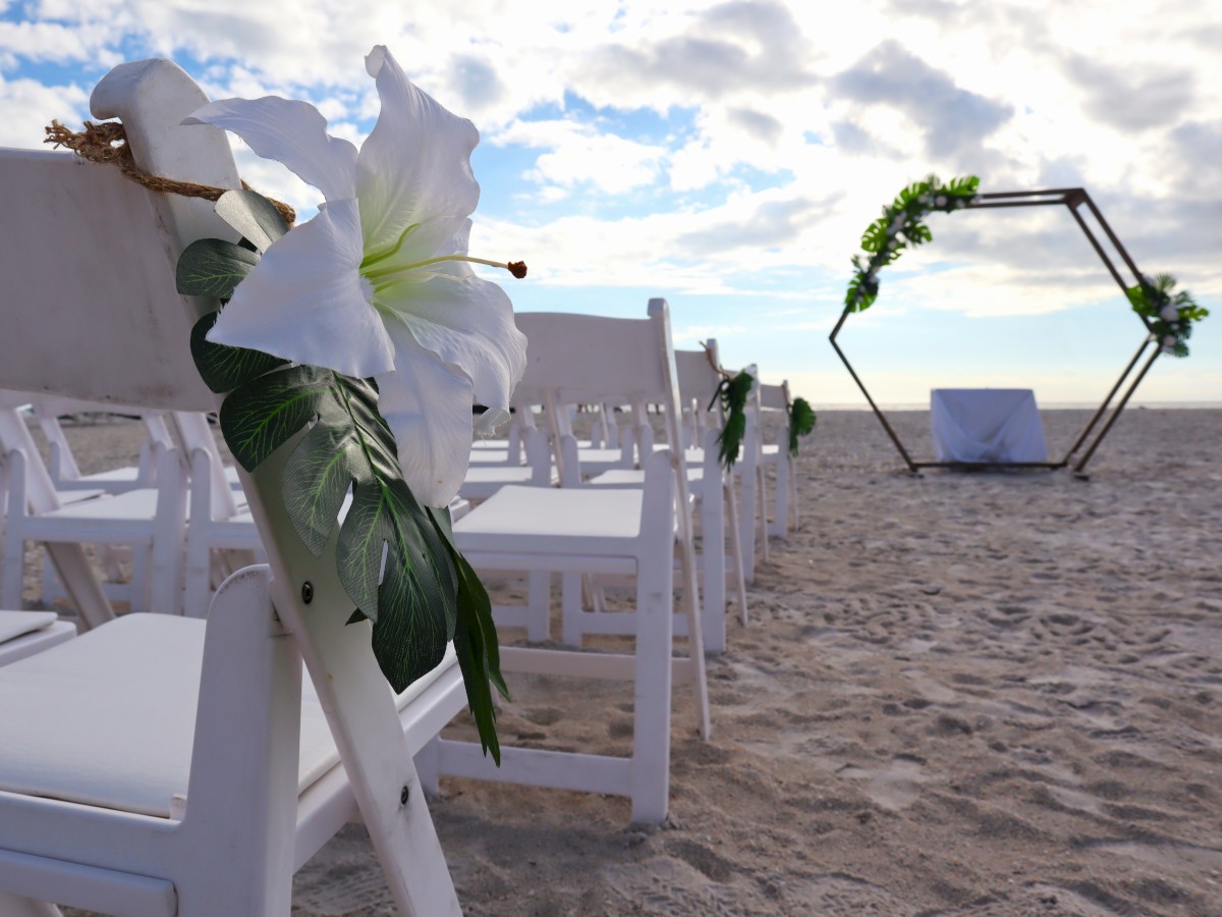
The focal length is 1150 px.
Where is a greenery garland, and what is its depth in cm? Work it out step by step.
Pixel: (332, 465)
Edge pixels: (201, 239), (499, 763)
Size in pixels = √((499 − 201)² + (763 − 239)²) = 603 px
Actual size ≈ 30.3 cm
Depth = focal length × actual size / size in pixels = 1150 × 30.3 / 603 = 57.8 cm
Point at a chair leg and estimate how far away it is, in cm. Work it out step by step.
Pixel: (652, 693)
Edge pixels: (649, 820), (654, 561)
Size in pixels = √((654 − 649)² + (820 − 561)²) = 259 px
Actual size ≈ 35.8 cm
Depth = focal length × actual size / size in pixels = 1150 × 35.8 / 259 = 159.0 cm
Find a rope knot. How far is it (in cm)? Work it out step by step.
Pixel: (121, 157)
Edge pixels: (48, 127), (292, 222)
Size in pixels = √((292 − 48)² + (222 − 127)²) = 262 px
Actual size ≈ 13.1 cm
Depth = focal length × actual size / size in pixels = 1150 × 13.1 / 262 = 57.5 cm
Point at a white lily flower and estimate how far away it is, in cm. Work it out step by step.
Pixel: (383, 273)
Edge pixels: (310, 104), (456, 493)
Size in pixels = √((456 − 310)² + (493 − 104)²) = 415 px
Actual size ≈ 21.0 cm
Depth = focal length × actual size / size in pixels = 1150 × 21.0 / 415 = 58.2 cm
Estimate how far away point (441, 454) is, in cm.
57.2
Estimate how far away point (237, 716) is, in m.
0.637
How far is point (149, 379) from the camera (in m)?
0.657
